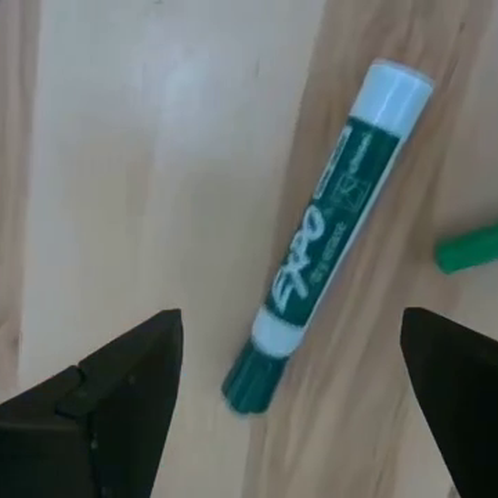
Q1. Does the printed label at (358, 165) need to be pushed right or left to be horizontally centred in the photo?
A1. left

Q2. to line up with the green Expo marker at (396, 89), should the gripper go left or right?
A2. right

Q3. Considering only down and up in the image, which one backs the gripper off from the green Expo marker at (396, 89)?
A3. down

